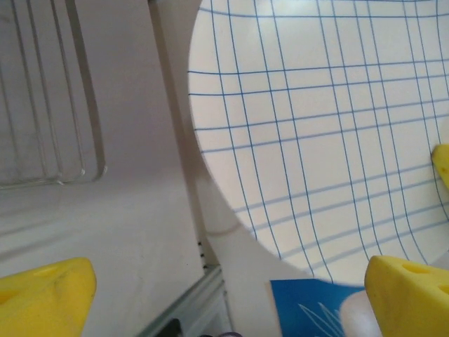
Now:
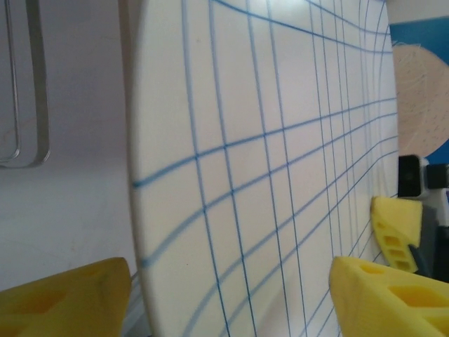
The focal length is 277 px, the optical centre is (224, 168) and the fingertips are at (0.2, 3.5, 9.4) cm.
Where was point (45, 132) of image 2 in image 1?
[98, 149]
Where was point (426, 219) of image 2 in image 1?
out of view
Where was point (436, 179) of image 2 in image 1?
out of view
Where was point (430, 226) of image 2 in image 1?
out of view
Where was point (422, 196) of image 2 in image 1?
out of view
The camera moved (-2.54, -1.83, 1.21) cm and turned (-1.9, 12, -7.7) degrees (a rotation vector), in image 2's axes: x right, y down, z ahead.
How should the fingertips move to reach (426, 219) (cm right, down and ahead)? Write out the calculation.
Same point in image 1: out of view, so can't triangulate
Depth by eye ≈ 20.0 cm
Right of the camera ≈ 14.8 cm
Down from the camera ≈ 3.8 cm
From the fingertips = (right, down, depth) − fingertips = (14.8, 3.8, 20.0) − (0.2, 3.5, 9.4) = (14.6, 0.3, 10.6) cm
Between the fingers? no
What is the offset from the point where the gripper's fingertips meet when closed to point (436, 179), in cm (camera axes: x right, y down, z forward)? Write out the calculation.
Same point in image 1: out of view, so can't triangulate
Depth by eye ≈ 25.2 cm
Right of the camera ≈ 19.5 cm
Down from the camera ≈ 1.0 cm
From the fingertips = (right, down, depth) − fingertips = (19.5, 1.0, 25.2) − (0.2, 3.5, 9.4) = (19.3, -2.5, 15.8) cm
Between the fingers? no
